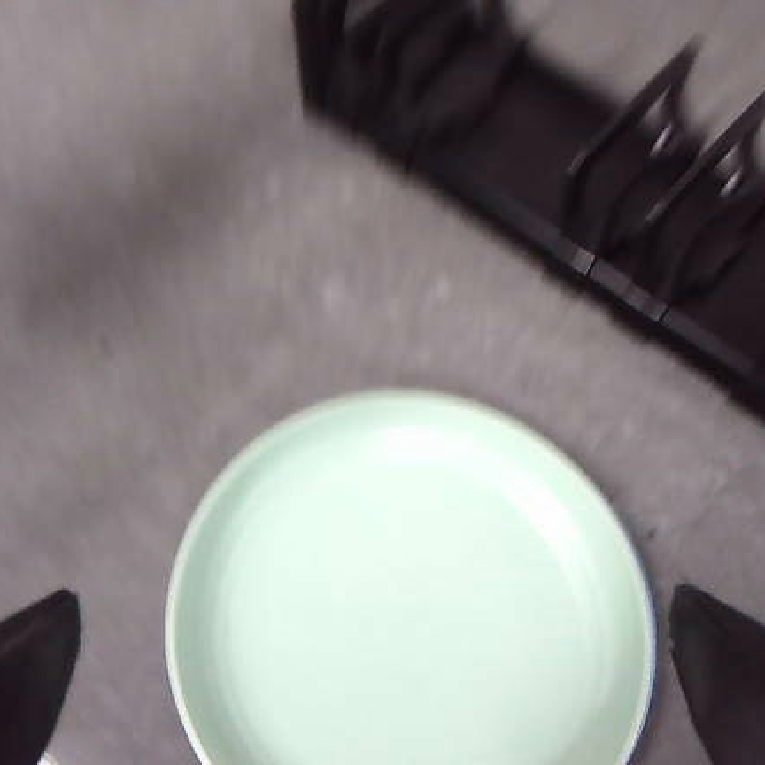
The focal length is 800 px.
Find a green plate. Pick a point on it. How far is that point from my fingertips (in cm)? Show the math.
Where the fingertips would meet: at (380, 614), depth ~ 12.3 cm
Green plate: at (413, 618), depth ~ 36.5 cm
Ahead = object depth - fingertip depth = 36.5 - 12.3 = 24.2 cm
Right of the fingertips ~ 1.7 cm
Down from the fingertips ~ 6.0 cm
Distance = sqrt(ahead**2 + right**2 + down**2) = sqrt(24.2**2 + 1.7**2 + 6.0**2) = 25.0 cm
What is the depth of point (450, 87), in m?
0.486
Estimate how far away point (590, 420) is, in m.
0.412
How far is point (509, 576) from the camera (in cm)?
37.1
